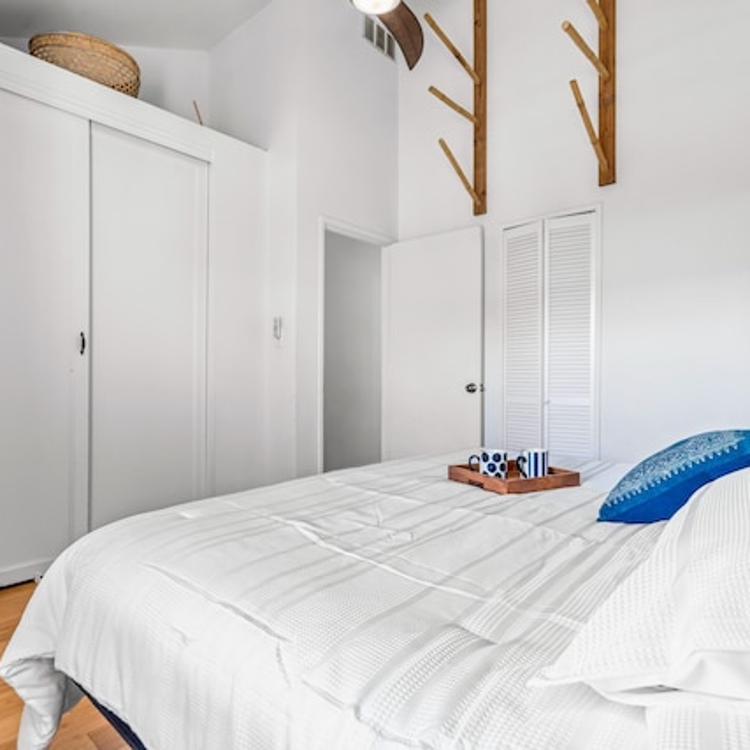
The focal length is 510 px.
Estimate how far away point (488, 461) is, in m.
1.596
